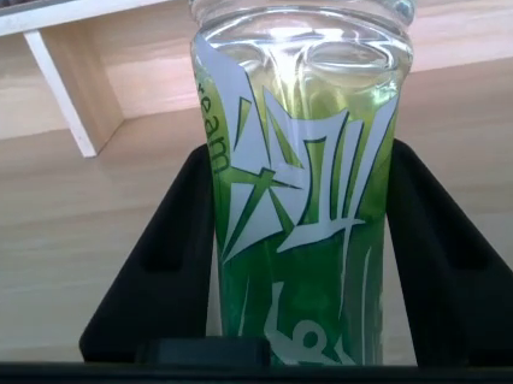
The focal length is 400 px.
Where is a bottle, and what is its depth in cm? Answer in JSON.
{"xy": [301, 12], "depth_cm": 9.0}
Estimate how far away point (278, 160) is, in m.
0.093
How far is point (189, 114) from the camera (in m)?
0.521
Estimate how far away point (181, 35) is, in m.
0.482
